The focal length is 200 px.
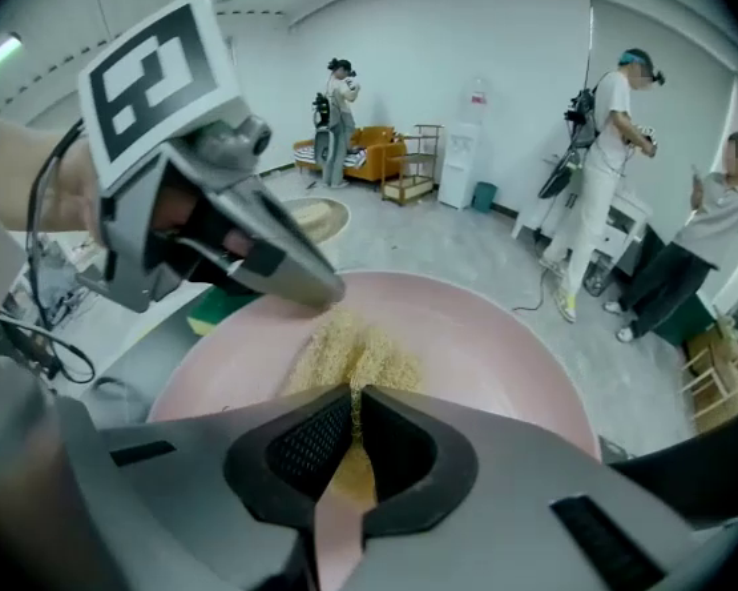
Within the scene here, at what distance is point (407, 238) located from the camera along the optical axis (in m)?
1.558

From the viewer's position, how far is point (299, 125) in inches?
105.65

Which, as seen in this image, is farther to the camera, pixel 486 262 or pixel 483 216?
pixel 483 216

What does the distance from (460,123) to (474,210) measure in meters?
0.880

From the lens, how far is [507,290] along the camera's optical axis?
1180 mm

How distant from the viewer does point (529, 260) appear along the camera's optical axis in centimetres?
137.8

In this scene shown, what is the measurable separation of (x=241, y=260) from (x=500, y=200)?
2.473 meters

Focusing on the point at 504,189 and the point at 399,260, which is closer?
the point at 399,260

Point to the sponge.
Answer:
(354, 357)

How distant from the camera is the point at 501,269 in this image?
1309 mm

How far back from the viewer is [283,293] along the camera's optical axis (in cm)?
11.8

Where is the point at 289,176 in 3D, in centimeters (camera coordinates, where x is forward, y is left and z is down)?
(283.3, 129.6, -193.2)

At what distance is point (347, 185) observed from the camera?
237.3 centimetres

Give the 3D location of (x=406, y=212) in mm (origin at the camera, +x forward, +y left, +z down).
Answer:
(1859, -367, -811)

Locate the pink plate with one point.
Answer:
(499,344)

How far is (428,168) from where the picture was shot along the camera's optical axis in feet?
6.637

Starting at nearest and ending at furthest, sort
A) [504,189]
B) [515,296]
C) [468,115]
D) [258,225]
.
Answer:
1. [258,225]
2. [515,296]
3. [468,115]
4. [504,189]

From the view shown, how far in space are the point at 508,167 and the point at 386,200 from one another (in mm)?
1320

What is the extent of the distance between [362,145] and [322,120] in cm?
68.0
